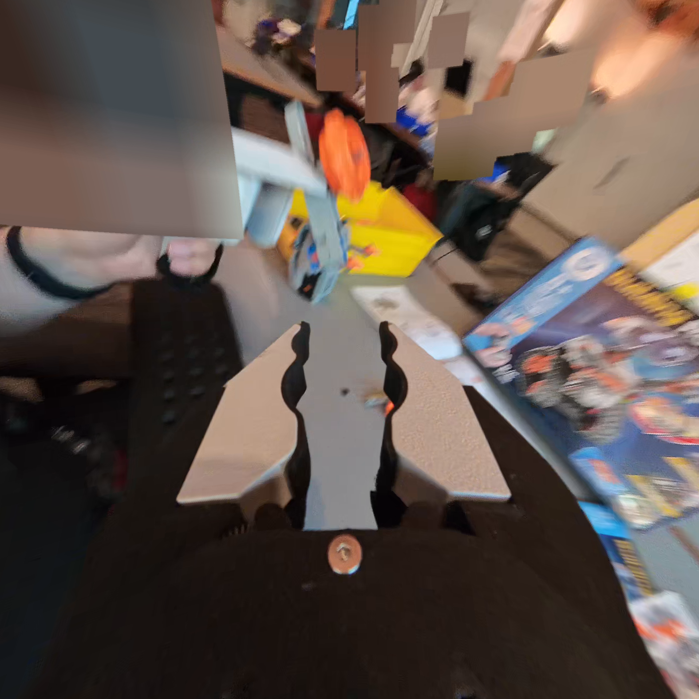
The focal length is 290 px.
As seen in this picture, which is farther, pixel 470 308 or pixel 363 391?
pixel 470 308

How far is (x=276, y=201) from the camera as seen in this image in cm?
19.4

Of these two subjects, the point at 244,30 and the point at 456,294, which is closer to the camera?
the point at 456,294

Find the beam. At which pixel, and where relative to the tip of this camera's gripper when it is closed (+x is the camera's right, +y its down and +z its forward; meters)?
(325, 223), offset (-0.012, -0.058, 0.013)

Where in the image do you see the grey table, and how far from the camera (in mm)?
(340, 435), 317 mm

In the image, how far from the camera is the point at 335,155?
0.460ft

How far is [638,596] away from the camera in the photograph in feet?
1.016

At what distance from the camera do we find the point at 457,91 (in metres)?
2.130

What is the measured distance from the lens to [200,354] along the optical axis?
29.9 cm

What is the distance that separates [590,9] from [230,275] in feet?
24.101

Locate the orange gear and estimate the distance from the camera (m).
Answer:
(344, 153), 0.140 m

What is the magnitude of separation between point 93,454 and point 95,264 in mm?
147

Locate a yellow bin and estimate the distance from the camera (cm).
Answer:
(382, 230), 49.8 cm

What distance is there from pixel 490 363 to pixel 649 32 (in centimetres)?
844.4

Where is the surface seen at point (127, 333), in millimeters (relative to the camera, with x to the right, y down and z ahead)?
(-249, -18, 328)

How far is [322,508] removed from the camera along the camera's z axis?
26.1cm

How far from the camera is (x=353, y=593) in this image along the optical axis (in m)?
0.046

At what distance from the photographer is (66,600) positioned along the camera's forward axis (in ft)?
0.551

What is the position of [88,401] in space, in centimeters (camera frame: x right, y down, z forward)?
(-27.0, 5.4, 30.3)

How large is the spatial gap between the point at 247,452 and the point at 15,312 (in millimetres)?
298

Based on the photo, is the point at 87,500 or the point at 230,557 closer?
the point at 230,557
